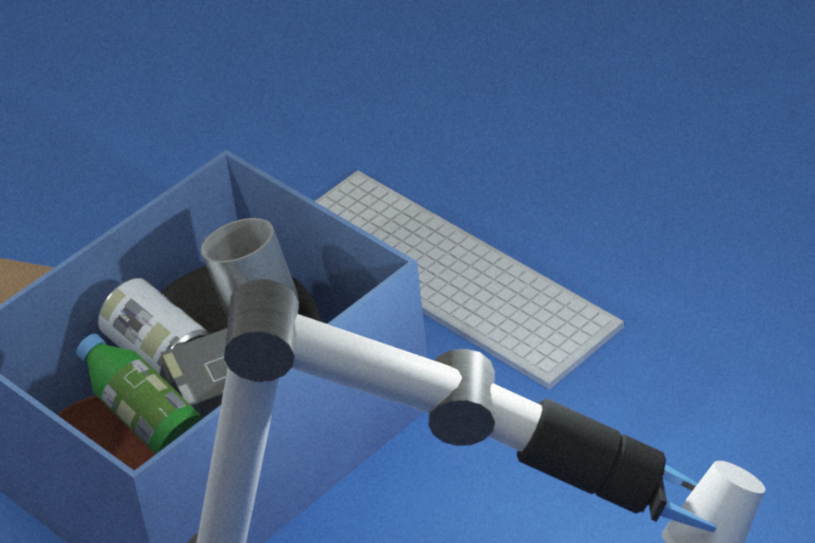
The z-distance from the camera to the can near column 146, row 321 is 2.4 meters.
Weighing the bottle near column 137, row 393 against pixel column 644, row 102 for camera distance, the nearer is the bottle near column 137, row 393.
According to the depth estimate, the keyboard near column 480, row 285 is 2.6 meters from the camera.
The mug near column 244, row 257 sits 2.4 meters from the camera.
